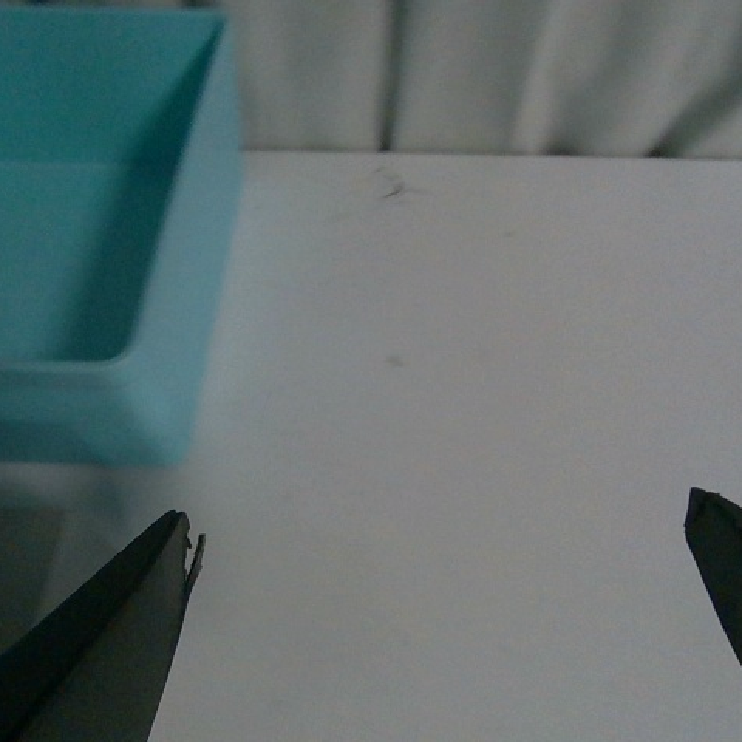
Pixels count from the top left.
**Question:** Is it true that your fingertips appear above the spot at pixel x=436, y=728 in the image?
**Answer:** Yes

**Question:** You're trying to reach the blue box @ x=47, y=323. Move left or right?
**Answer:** Left

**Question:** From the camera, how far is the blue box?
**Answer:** 35.0 centimeters

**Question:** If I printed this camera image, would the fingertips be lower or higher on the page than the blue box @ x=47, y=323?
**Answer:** Lower

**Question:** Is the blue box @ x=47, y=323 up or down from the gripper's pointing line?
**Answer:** Down

